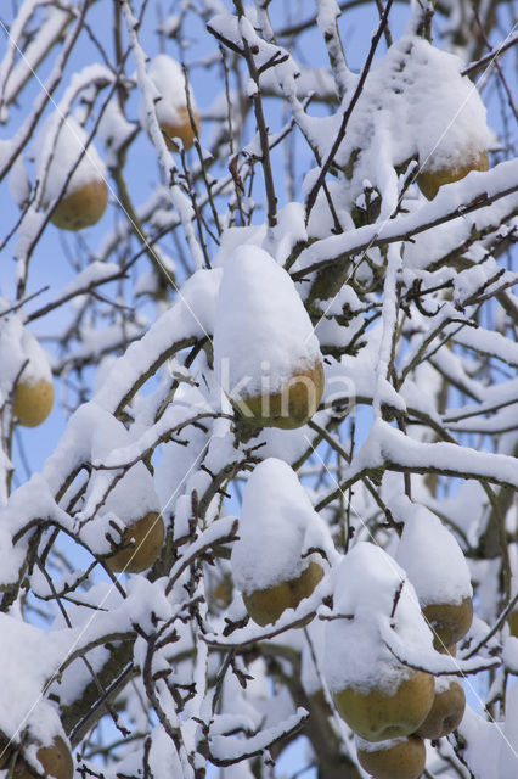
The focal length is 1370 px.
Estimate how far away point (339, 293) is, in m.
1.441
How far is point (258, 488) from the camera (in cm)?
110.7
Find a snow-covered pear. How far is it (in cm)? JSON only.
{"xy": [369, 654], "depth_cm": 98.9}
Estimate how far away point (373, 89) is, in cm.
142.4
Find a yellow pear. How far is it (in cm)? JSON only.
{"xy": [387, 707], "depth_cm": 101.4}
